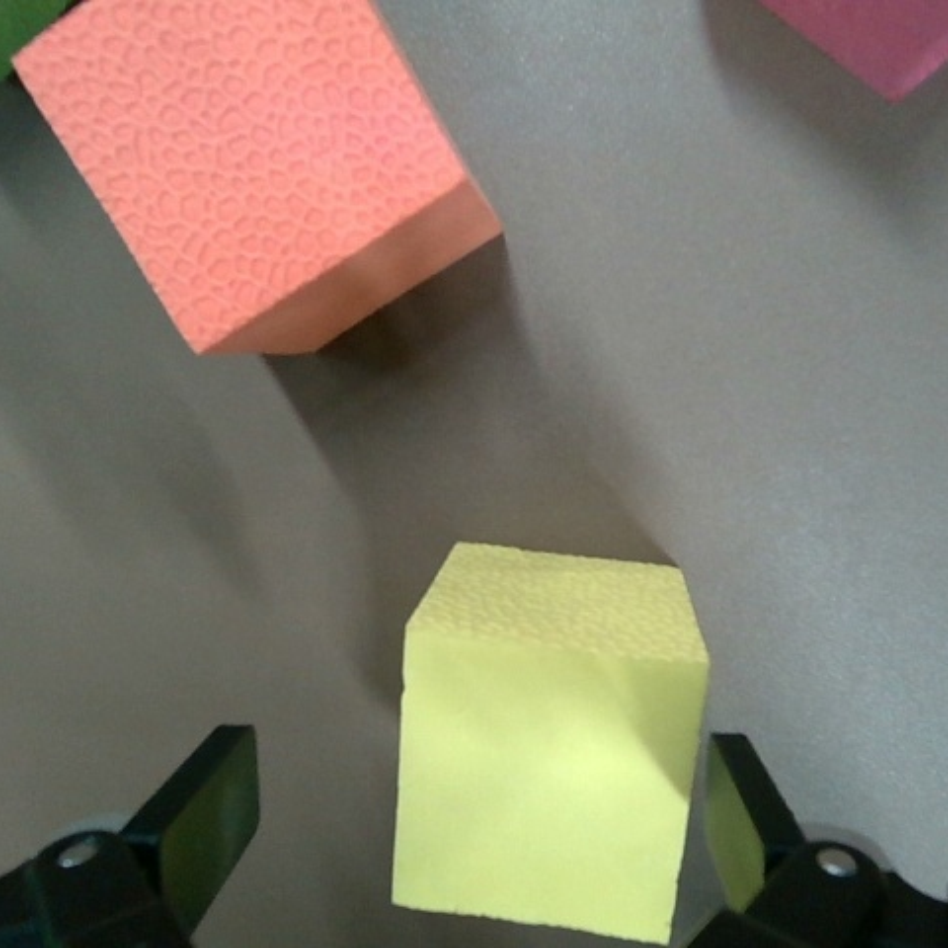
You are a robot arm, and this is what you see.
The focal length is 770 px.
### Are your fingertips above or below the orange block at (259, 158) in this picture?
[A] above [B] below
[B]

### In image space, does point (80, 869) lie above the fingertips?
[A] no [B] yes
[A]

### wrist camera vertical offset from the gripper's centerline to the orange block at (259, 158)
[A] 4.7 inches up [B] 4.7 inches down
[A]

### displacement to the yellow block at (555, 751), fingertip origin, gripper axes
0.6 inches to the right; 0.4 inches up; 0.6 inches back

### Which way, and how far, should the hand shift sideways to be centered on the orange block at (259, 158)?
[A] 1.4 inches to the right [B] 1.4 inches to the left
[B]

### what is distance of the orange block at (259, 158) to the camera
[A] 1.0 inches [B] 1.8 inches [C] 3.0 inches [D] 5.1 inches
[D]

